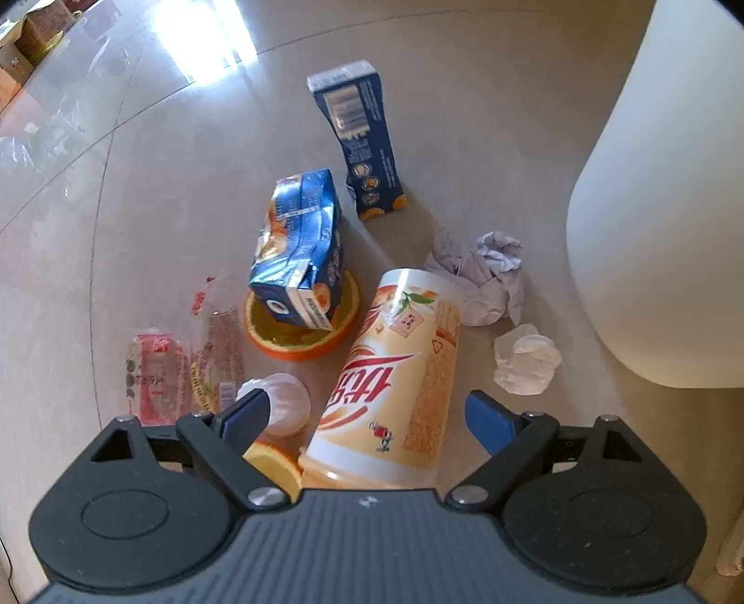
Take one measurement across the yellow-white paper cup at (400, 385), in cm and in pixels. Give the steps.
Real size ≈ 6.7 cm
Edge pixels: (341, 373), (450, 395)
Size in pixels = √((450 - 341)² + (395 - 373)²) = 111 px
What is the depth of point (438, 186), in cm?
29.1
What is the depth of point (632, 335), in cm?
19.4
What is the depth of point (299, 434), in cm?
26.1
